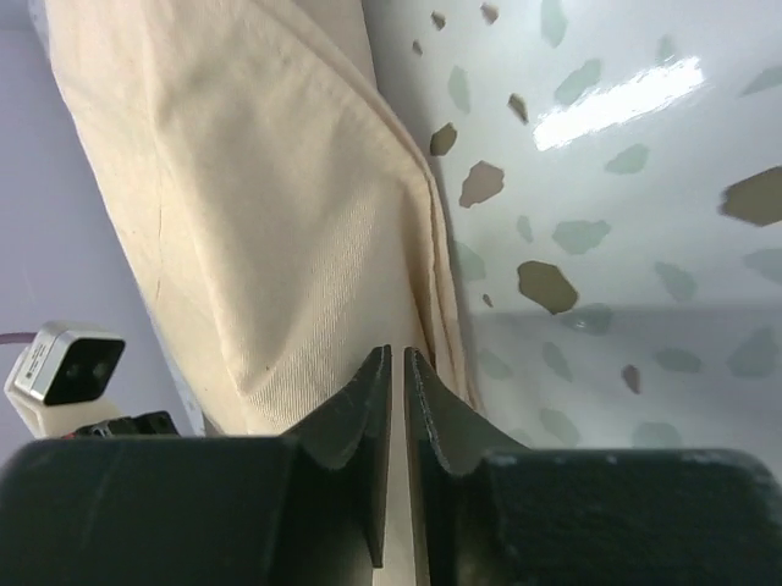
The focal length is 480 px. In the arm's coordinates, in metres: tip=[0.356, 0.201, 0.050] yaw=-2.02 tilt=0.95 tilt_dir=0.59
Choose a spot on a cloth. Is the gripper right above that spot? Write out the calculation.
Cloth: pixel (273, 202)
Where the gripper would land: (481, 319)
Error right in the picture ≈ -0.042 m
Error up in the picture ≈ 0.043 m
Picture right, in the arm's axes = (cos(yaw), sin(yaw)) = (cos(-2.02), sin(-2.02)) = (-0.434, -0.901)
Picture up, in the arm's axes = (-sin(yaw), cos(yaw)) = (0.901, -0.434)
Move = error right · picture right + error up · picture up = -0.042 · (-0.434, -0.901) + 0.043 · (0.901, -0.434) = (0.057, 0.019) m
Goal = tip + move = (0.356, 0.201) + (0.057, 0.019) = (0.413, 0.220) m
Distance to move = √(0.057² + 0.019²) = 0.060 m
Lined up (within 0.02 m)? 0.060 ≥ 0.02, so no
